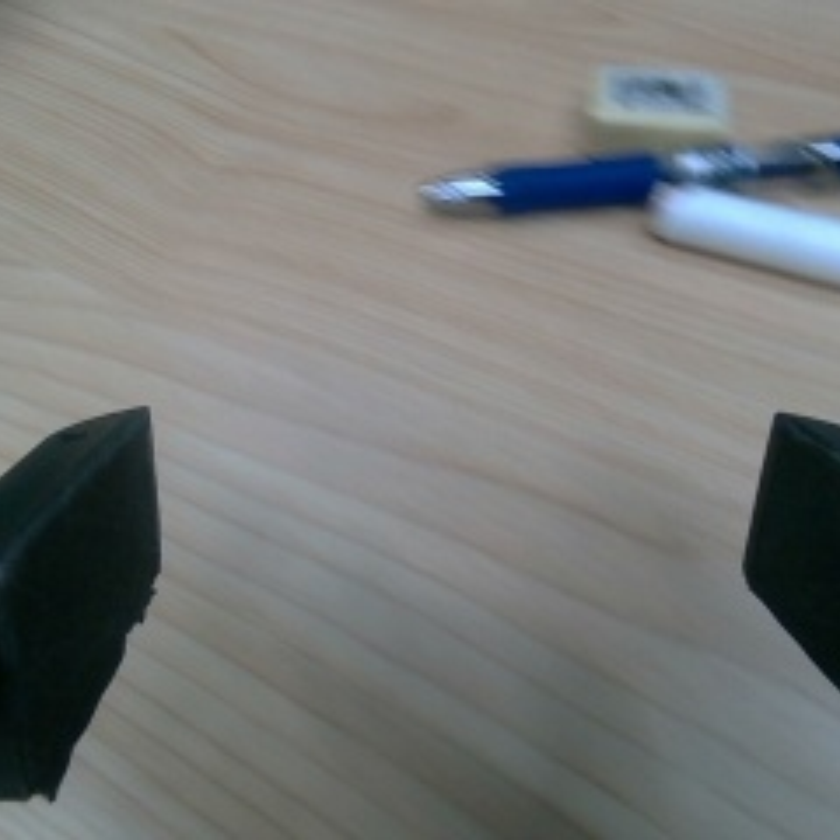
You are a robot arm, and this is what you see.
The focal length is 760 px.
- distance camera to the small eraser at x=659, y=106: 7.2 inches.
